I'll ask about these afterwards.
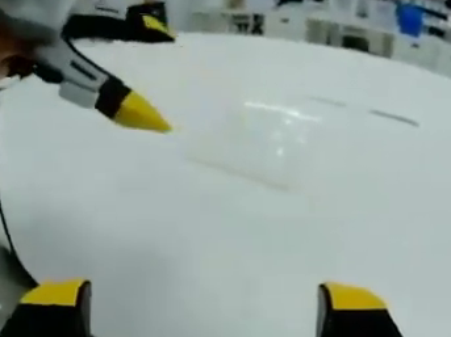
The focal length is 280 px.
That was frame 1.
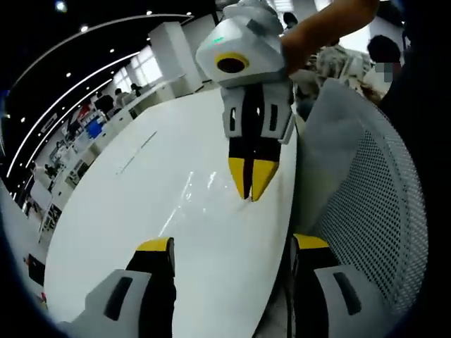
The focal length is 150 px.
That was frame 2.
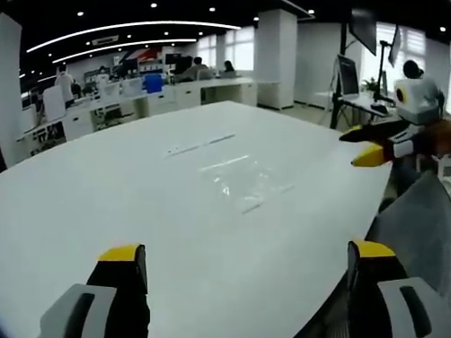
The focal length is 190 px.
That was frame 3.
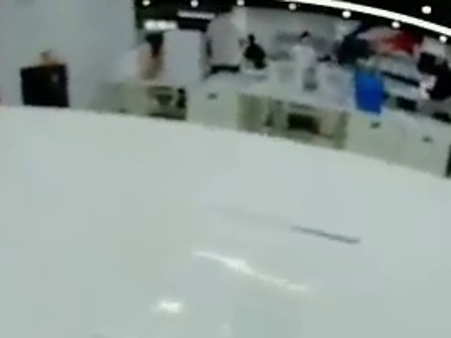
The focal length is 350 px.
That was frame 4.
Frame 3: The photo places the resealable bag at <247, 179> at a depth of 48 cm.
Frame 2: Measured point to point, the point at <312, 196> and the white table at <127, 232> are 40 cm apart.
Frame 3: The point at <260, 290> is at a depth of 23 cm.
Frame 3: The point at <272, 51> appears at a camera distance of 396 cm.
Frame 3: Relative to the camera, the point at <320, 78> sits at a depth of 420 cm.
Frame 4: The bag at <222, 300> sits 39 cm from the camera.
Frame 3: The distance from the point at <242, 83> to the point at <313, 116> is 190 cm.
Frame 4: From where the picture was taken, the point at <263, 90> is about 248 cm away.
